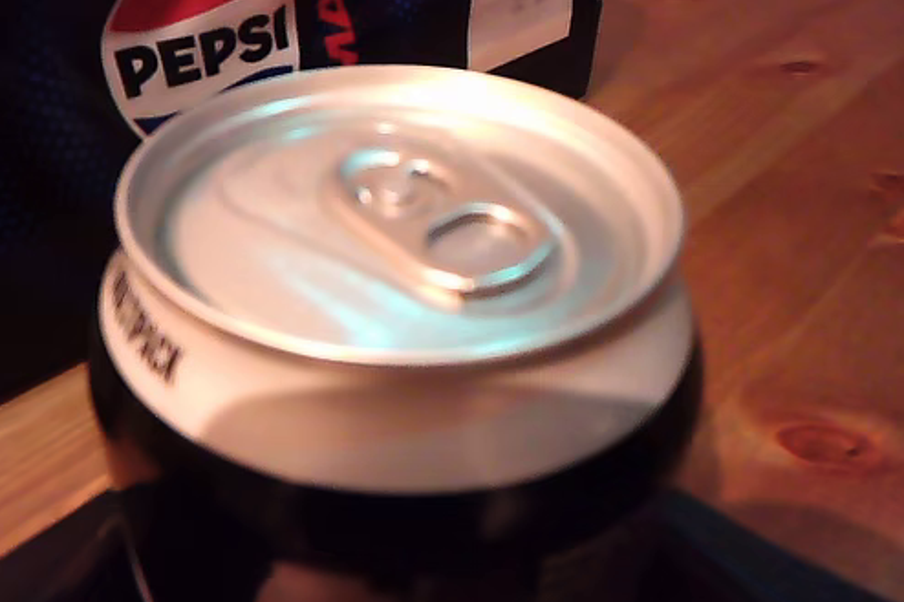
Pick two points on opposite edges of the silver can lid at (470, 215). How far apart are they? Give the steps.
True span ≈ 5.2 cm
Edge pixels: (118, 215), (683, 215)
Span in pixels = 683 - 118 = 565 px
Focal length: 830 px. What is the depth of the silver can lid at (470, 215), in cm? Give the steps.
Depth = focal length * true span / span in pixels = 830 * 5.2 / 565 = 7.6 cm
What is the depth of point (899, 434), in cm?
20.8
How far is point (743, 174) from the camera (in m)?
0.31
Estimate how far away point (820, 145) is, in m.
0.33
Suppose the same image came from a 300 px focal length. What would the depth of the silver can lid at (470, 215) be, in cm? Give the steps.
Depth = focal length * true span / span in pixels = 300 * 5.2 / 565 = 2.8 cm
